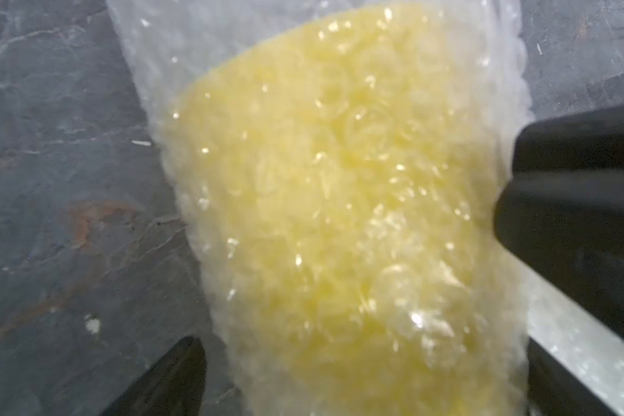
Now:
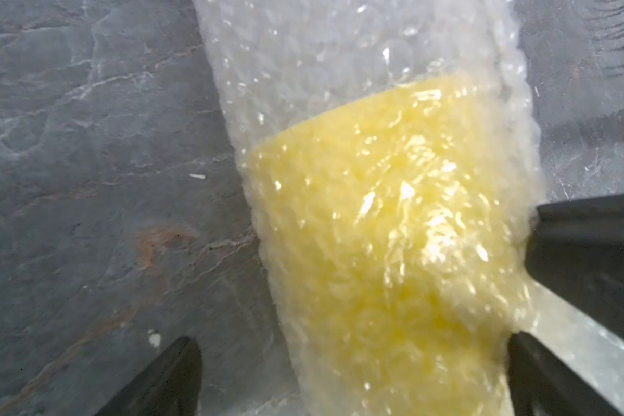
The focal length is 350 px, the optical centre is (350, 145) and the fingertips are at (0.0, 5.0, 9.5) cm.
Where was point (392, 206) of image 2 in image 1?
[347, 158]
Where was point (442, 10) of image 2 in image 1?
out of view
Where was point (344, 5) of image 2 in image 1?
out of view
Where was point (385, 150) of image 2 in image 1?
[336, 86]
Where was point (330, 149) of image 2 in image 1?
[266, 89]
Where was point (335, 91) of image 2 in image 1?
[268, 20]
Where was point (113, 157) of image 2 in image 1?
[37, 122]
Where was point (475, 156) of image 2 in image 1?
[449, 95]
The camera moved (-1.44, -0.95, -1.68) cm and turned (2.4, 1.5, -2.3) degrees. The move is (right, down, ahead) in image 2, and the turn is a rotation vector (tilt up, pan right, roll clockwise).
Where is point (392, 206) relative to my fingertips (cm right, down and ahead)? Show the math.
Same point in image 1: (347, 158)
Lens distortion: small
Corrected for the turn = (347, 158) rotated by (-2.4, -1.5, 2.3) degrees = (337, 172)
Disparity in x = 337 - 392 = -55 px
Pixels from centre = 337 - 350 = -13 px
Depth = (focal length · move right - pixels from centre · move ahead) / disparity = (350 · (-1.44) - (-13) · (-1.68)) / (-55) = (-504 - 21.84) / (-55) = -525.84 / (-55) = 9.6 cm
Right of the camera = (x - centre x) · depth / focal length = (392 - 350) · 9.6 / 350 = 1.2 cm
Down from the camera = (y - centre y) · depth / focal length = (206 - 145) · 9.6 / 350 = 1.7 cm
From the fingertips = (right, down, depth) - fingertips = (1.2, 1.7, 9.6) - (0.0, 5.0, 9.5) = (1.2, -3.3, 0.1) cm
Would closing now pinch that exact spot? no
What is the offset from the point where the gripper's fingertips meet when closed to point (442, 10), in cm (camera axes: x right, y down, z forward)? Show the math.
Same point in image 1: out of view, so can't triangulate
Depth ≈ 9.1 cm
Right of the camera ≈ 2.4 cm
Down from the camera ≈ -3.3 cm
From the fingertips = (right, down, depth) - fingertips = (2.4, -3.3, 9.1) - (0.0, 5.0, 9.5) = (2.4, -8.3, -0.4) cm
Would closing now pinch that exact spot? no
